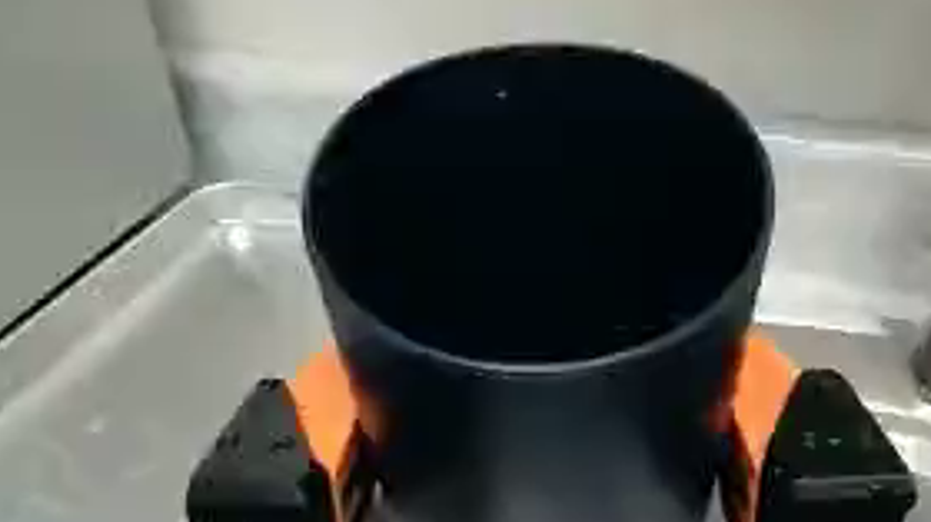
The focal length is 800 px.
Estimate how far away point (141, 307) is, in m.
0.48
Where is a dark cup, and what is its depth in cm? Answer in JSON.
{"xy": [533, 217], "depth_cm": 18.1}
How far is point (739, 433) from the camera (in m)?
0.15
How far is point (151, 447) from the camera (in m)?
0.39
